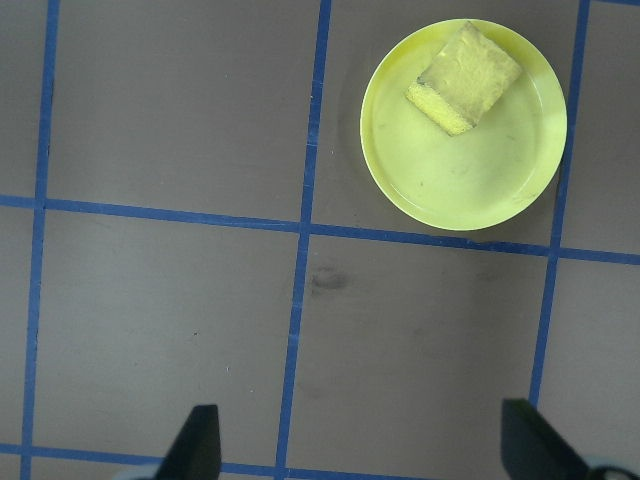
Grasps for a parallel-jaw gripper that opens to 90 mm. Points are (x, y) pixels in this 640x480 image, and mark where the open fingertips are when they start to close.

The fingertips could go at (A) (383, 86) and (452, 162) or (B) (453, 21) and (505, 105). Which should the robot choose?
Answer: B

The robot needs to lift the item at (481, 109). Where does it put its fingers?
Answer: [[422, 51], [494, 115]]

